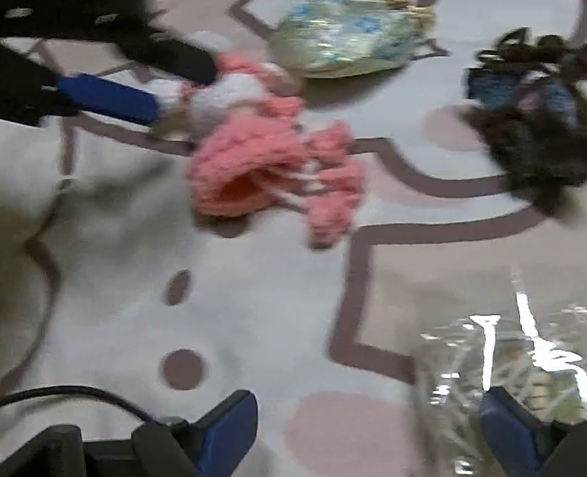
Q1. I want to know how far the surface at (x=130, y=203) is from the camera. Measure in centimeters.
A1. 29.1cm.

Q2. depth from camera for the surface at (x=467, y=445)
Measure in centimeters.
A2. About 16.6cm from the camera.

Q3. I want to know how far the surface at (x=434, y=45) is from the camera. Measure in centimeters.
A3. About 30.0cm.

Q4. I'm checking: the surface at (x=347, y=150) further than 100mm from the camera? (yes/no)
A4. Yes.

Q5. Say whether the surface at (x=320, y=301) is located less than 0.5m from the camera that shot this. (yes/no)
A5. Yes.

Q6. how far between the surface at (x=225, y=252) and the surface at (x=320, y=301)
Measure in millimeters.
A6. My estimate is 59mm.

